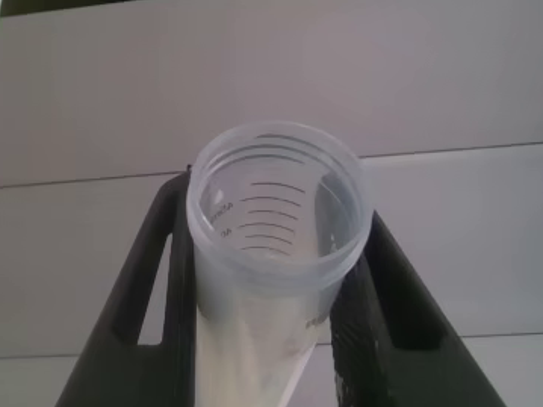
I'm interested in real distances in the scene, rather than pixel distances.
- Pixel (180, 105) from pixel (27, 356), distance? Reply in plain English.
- Around 63.3cm, point to point.
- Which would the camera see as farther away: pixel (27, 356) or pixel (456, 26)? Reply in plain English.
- Pixel (456, 26) sits farther back.
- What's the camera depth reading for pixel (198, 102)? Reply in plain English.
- Roughly 110.9cm from the viewpoint.
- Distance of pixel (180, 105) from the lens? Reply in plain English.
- I'd estimate 110.6cm.
